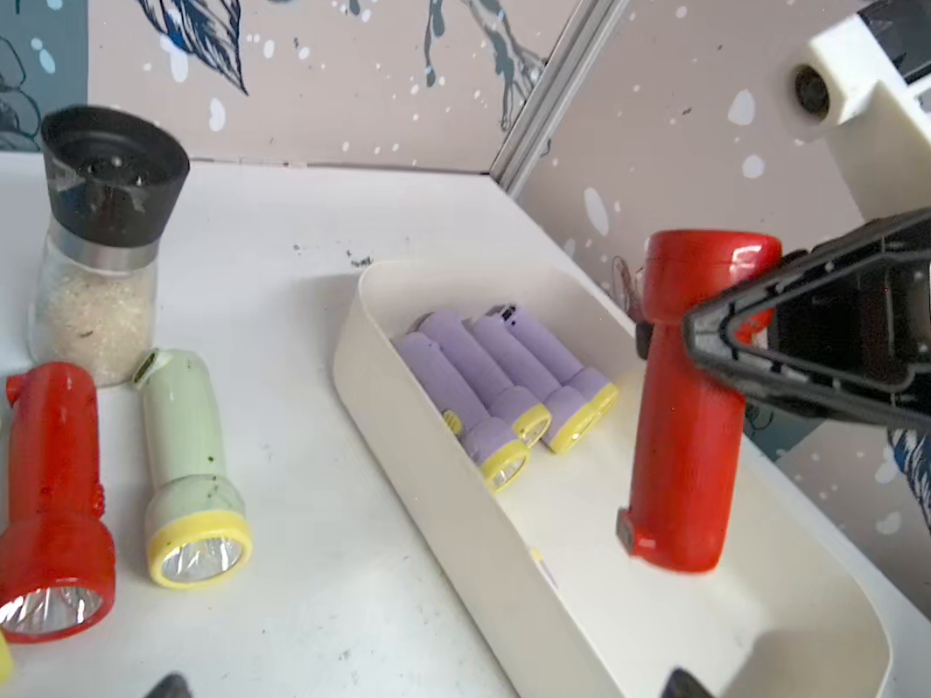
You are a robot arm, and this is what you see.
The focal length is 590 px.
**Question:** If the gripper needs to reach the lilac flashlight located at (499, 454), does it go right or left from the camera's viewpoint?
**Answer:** Right.

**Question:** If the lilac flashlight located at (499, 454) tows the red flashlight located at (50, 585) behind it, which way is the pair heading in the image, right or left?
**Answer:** Right.

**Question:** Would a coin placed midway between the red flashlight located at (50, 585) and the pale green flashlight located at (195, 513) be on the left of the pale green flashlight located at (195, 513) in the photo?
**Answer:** Yes.

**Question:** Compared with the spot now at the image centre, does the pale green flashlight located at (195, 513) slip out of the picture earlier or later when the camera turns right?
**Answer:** Earlier.

